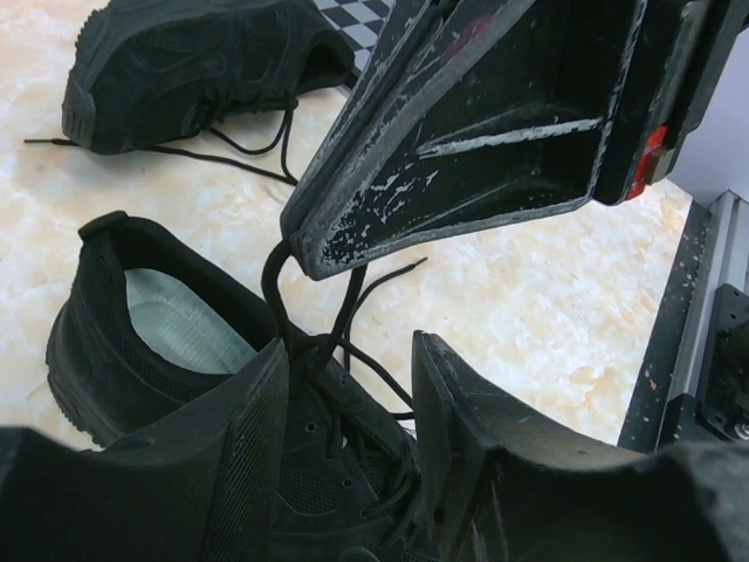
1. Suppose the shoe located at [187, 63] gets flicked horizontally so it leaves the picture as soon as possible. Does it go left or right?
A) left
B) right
A)
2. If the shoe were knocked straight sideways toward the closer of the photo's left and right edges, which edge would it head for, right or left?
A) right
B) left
B)
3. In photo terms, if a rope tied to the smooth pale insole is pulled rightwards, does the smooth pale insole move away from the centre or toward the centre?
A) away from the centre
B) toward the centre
B)
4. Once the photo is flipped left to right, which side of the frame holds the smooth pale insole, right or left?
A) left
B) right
B)
